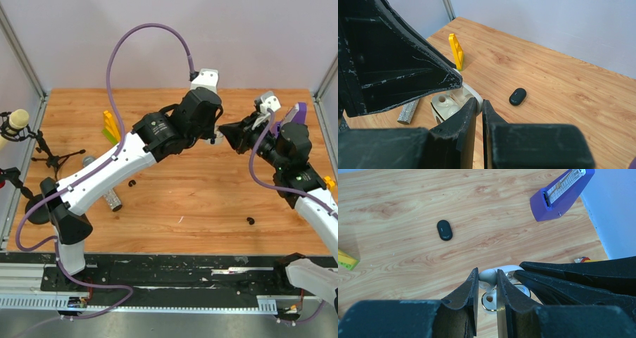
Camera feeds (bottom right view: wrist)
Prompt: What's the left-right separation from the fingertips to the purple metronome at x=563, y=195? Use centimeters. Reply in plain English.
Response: For the fingers to line up with the purple metronome at x=563, y=195, the hand should shift 20.5 centimeters right.

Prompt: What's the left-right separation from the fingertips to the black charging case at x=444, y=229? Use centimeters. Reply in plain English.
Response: For the fingers to line up with the black charging case at x=444, y=229, the hand should shift 13.4 centimeters left.

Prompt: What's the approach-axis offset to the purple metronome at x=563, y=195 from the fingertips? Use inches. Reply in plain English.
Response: Projected onto the approach axis, the distance from the fingertips to the purple metronome at x=563, y=195 comes to 12.3 inches.

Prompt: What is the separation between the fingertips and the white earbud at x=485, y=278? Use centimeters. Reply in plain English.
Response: Measured at the fingertips, my distance to the white earbud at x=485, y=278 is 0.7 centimeters.

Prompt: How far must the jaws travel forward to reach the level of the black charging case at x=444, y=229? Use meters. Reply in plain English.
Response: Along the tool axis, the black charging case at x=444, y=229 sits beyond the tool tip by 0.260 meters.

